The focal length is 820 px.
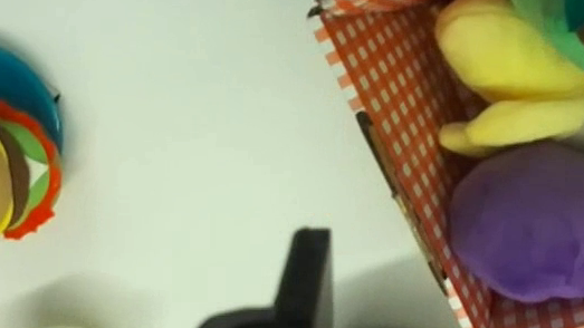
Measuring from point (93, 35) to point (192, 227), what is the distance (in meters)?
0.123

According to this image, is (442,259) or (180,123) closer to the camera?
(442,259)

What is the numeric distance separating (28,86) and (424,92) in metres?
0.228

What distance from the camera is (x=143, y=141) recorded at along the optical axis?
483mm

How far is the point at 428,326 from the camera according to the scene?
1.570ft

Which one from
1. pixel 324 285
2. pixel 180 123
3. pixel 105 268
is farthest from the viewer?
pixel 105 268

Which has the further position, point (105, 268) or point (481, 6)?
point (105, 268)

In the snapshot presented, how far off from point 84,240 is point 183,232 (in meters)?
0.065

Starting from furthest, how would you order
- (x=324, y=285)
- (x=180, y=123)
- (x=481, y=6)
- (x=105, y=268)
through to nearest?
(x=105, y=268)
(x=180, y=123)
(x=481, y=6)
(x=324, y=285)

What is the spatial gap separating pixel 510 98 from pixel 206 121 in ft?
0.608

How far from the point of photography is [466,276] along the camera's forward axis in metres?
0.368

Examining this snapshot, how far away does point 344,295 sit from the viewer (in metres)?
0.485

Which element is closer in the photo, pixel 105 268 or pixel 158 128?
pixel 158 128

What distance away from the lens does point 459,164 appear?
0.389 metres

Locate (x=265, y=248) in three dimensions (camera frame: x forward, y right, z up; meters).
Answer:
(0.487, -0.015, -0.049)

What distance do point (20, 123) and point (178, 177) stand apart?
0.089 metres

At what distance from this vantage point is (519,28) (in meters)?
0.334

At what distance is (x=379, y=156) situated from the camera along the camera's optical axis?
12.88 inches

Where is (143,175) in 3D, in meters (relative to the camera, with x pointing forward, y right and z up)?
(0.490, -0.085, -0.007)

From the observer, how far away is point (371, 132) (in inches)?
13.26

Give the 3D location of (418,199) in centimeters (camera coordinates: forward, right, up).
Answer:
(35.0, 5.5, -1.5)

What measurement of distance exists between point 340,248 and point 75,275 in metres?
0.170

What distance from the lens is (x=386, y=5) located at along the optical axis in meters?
0.360
